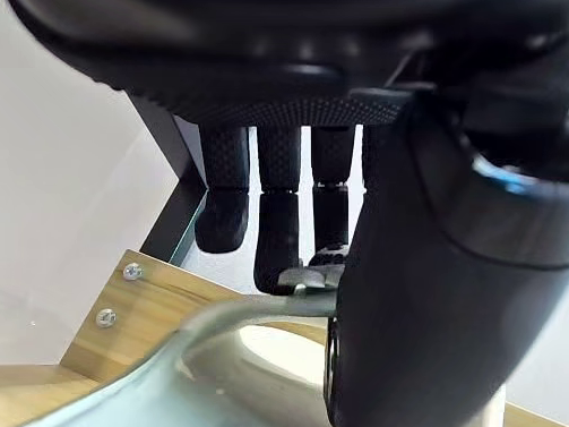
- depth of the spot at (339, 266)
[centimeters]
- around 10.4 centimeters
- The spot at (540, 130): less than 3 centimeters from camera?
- no
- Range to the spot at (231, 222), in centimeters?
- around 12.6 centimeters
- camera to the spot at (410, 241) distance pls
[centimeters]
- around 4.6 centimeters
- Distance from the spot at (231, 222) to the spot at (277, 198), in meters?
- around 0.023 meters
